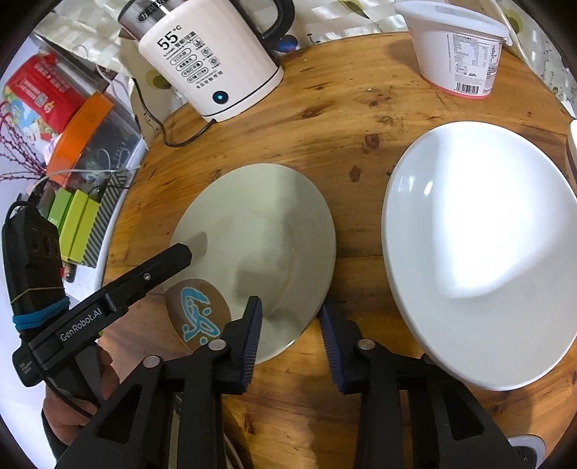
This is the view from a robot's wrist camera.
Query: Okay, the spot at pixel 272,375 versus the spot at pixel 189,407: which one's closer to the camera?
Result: spot at pixel 189,407
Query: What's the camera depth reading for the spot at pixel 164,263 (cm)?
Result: 13.5
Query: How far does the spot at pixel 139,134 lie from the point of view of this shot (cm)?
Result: 47.2
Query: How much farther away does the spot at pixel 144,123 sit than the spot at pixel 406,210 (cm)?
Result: 27.8
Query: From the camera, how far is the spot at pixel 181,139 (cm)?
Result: 30.7
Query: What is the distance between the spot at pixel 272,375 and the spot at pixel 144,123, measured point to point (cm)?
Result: 50.5
